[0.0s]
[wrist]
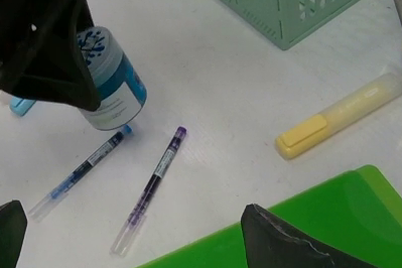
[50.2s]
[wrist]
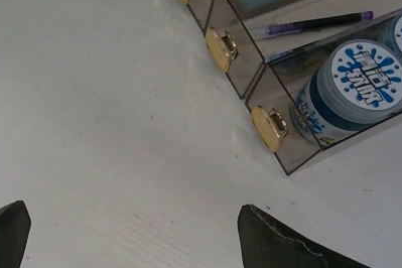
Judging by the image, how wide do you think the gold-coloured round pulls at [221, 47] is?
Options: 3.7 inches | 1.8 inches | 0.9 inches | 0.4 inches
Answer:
0.9 inches
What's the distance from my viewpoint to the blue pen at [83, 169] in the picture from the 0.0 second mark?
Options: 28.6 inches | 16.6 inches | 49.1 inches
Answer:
16.6 inches
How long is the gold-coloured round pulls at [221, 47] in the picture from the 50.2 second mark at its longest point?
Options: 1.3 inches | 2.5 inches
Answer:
1.3 inches
